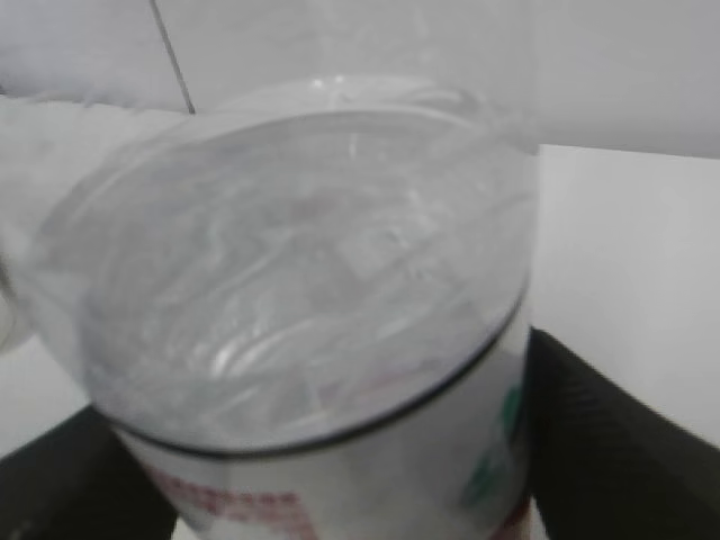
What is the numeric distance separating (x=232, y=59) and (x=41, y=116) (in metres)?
0.243

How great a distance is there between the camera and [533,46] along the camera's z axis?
314mm

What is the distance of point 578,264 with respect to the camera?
0.245 metres

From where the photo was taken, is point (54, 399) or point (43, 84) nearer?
point (54, 399)

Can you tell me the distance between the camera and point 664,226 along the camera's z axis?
0.254 m

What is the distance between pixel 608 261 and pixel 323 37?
0.240m

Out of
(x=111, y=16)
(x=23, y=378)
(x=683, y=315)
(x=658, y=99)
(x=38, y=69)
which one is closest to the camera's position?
(x=683, y=315)

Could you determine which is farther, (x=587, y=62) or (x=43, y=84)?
(x=43, y=84)

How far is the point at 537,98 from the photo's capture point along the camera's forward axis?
0.331m

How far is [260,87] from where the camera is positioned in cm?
42.9

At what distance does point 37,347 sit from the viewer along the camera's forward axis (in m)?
0.271

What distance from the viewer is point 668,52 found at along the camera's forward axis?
0.284 m

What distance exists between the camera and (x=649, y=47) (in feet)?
0.940

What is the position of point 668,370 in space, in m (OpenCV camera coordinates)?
(0.107, 0.042, 0.195)

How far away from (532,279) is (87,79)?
47.9 centimetres

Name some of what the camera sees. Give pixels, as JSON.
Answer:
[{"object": "bottle", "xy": [316, 304]}]

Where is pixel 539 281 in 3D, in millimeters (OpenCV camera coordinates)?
(77, 14, 241)
